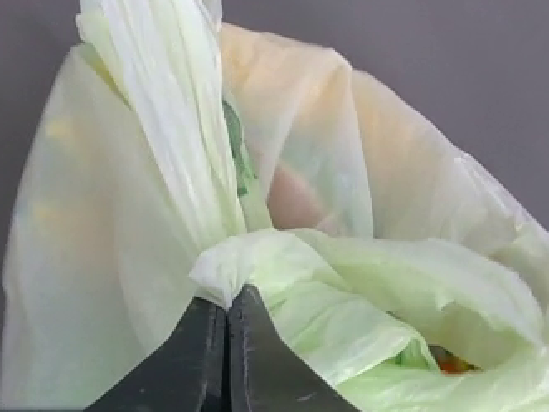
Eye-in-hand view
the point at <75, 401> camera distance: 18 centimeters
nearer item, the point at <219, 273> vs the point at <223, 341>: the point at <223, 341>
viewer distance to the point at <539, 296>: 18 centimeters
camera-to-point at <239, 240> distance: 15 centimeters
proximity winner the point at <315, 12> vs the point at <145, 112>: the point at <145, 112>
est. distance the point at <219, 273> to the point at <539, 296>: 10 centimeters
